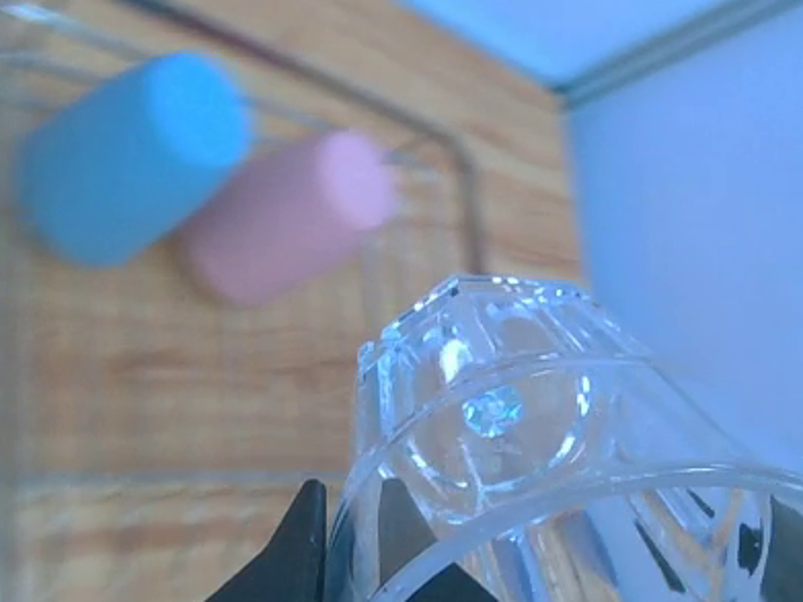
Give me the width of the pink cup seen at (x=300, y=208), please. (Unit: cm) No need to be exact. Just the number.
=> 7
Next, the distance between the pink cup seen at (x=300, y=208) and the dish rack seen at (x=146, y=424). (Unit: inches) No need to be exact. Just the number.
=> 6
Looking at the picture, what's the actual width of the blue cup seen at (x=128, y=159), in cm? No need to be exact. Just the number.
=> 7
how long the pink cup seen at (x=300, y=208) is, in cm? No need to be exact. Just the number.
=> 12
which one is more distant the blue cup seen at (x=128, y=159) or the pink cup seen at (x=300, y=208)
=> pink cup
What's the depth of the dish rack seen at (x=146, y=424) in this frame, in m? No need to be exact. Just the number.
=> 0.45
